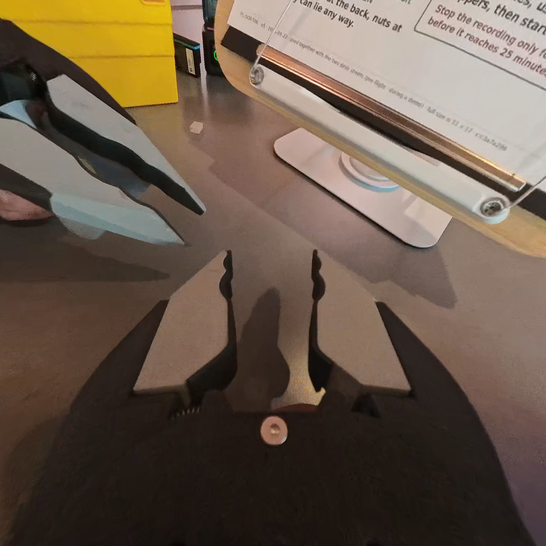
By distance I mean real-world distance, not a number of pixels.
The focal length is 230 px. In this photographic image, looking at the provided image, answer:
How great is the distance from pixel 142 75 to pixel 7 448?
35.9cm

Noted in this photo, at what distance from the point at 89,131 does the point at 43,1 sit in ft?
0.644

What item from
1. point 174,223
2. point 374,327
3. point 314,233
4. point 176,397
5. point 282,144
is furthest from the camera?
point 282,144

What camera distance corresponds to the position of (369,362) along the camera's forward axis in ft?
0.227

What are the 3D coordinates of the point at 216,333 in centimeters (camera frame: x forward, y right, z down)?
(7.8, -1.9, 2.1)

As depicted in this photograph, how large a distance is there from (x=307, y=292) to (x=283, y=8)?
0.718 feet

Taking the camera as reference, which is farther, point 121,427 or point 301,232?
point 301,232

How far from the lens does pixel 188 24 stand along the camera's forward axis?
466mm

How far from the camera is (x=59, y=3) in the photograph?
20.3 cm

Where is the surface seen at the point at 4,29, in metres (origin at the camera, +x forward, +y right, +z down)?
(0.117, -0.137, -0.124)

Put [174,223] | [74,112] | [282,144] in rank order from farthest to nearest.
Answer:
1. [282,144]
2. [174,223]
3. [74,112]

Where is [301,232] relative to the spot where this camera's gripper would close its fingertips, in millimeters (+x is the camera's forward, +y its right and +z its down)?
(76, 28, -26)

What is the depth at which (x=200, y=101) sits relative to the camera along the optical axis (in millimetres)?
324

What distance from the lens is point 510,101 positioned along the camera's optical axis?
136mm

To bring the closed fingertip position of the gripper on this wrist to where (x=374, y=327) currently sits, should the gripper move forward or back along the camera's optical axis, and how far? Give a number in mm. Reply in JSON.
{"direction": "back", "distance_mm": 72}

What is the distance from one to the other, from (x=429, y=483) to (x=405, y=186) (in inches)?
7.11

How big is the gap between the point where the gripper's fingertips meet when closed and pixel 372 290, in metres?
0.109

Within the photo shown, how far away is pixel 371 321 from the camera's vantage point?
0.083m

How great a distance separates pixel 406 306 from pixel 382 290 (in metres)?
0.024

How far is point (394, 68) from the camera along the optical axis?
155 millimetres

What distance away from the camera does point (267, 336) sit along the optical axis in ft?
0.560

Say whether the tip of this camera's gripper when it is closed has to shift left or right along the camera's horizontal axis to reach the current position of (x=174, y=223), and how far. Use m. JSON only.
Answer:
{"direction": "left", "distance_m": 0.090}

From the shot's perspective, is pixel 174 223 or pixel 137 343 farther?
pixel 174 223

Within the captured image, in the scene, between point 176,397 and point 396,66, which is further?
point 396,66

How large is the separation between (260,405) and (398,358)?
0.108 m

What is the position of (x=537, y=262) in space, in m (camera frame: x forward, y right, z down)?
(0.259, 0.299, -0.012)

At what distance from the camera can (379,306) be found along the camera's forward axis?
0.091 m
